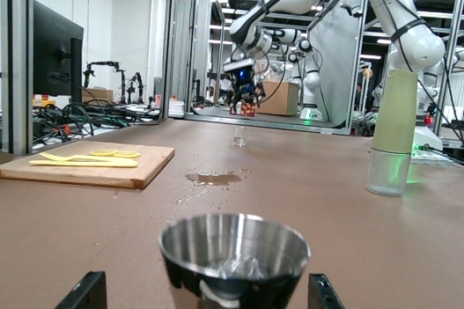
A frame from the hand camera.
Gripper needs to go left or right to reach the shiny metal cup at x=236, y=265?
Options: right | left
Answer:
right
